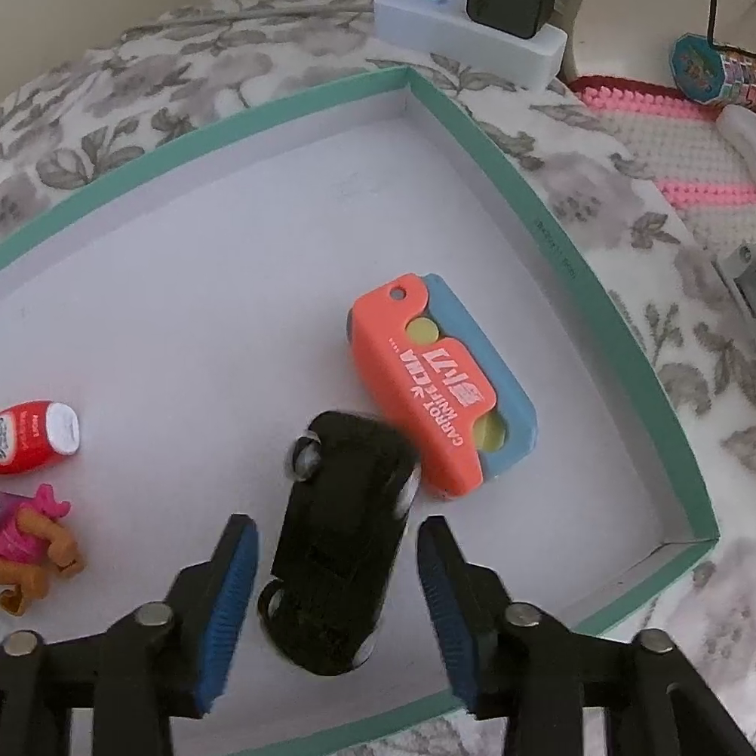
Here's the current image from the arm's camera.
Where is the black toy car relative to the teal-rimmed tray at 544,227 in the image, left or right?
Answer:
left
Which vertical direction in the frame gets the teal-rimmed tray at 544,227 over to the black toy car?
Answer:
down
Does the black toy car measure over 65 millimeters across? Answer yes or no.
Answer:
no
